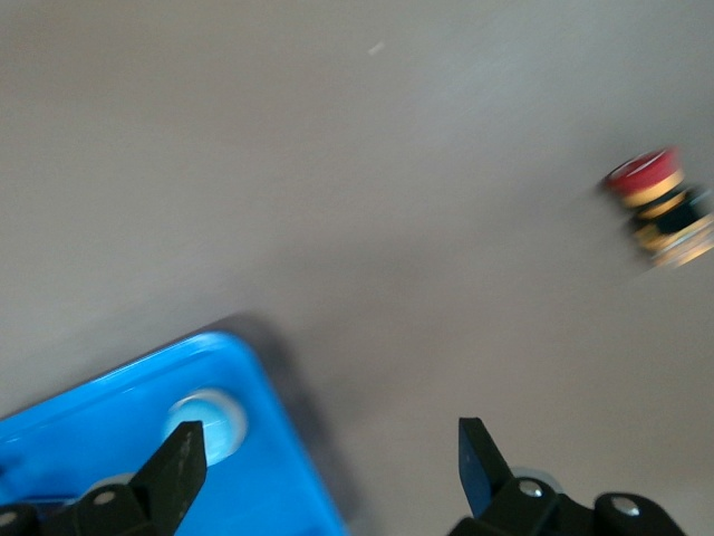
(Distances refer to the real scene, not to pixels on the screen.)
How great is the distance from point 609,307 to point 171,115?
0.376 meters

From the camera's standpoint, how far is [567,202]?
325 mm

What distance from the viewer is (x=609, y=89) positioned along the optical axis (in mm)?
308

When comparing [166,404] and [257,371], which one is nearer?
[257,371]

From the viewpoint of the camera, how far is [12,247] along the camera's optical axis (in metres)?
0.369

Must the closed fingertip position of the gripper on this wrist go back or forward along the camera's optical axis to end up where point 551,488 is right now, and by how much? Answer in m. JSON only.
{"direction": "back", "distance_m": 0.059}

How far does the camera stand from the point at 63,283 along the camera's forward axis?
371 mm

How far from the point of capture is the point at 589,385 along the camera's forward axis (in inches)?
13.80

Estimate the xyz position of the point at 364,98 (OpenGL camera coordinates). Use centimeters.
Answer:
(0.4, 12.8, -32.3)

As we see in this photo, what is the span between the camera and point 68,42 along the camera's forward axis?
13.09 inches

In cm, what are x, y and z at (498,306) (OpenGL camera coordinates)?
(11.1, -2.9, -34.4)

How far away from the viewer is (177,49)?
0.327 m

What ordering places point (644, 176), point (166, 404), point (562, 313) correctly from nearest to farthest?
point (644, 176) → point (562, 313) → point (166, 404)

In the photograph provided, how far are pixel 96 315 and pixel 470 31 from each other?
0.380 meters

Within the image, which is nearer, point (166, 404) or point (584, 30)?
point (584, 30)

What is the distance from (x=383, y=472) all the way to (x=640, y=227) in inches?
11.37

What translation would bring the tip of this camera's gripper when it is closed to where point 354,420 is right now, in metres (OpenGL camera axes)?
(0.006, -0.071, -0.210)

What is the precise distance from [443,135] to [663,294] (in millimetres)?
210

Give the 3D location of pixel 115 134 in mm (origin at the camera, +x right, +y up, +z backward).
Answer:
(-196, 108, -343)

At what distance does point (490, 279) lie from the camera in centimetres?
34.1

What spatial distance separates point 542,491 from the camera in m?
0.102

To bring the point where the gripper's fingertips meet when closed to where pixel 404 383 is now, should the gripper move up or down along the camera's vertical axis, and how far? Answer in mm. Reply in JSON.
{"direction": "down", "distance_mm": 36}

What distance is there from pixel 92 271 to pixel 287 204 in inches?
7.15

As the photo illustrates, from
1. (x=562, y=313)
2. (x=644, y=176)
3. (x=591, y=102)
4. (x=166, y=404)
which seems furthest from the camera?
(x=166, y=404)

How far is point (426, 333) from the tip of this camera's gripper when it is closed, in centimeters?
20.1

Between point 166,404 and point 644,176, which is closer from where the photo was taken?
point 644,176

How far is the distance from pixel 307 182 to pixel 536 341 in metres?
0.223
